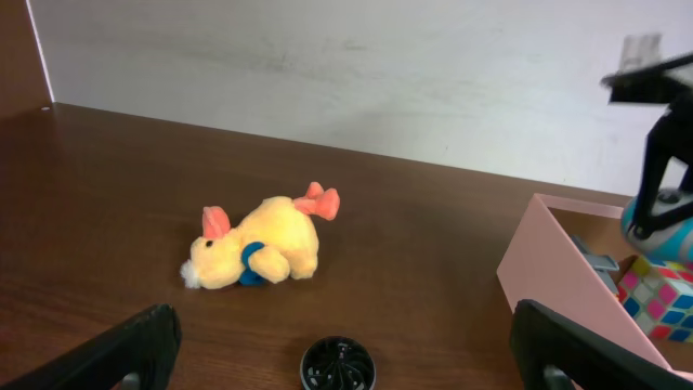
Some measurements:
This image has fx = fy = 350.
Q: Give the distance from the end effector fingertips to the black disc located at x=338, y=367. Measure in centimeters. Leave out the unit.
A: 15.8
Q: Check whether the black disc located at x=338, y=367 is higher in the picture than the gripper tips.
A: no
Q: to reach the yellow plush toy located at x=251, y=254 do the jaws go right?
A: no
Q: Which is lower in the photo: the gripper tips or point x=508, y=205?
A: the gripper tips
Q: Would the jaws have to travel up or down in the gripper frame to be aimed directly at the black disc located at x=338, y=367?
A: down
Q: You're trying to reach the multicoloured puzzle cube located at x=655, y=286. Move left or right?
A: right
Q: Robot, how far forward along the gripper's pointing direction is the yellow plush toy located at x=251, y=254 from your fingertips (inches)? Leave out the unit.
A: 6.7
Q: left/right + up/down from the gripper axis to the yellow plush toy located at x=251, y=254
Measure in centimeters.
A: left: 8.0; down: 10.0
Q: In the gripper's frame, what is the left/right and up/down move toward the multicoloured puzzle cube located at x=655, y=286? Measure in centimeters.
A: right: 28.9; down: 14.8
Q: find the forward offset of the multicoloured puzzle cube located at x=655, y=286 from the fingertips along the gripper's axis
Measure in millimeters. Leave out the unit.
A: 187
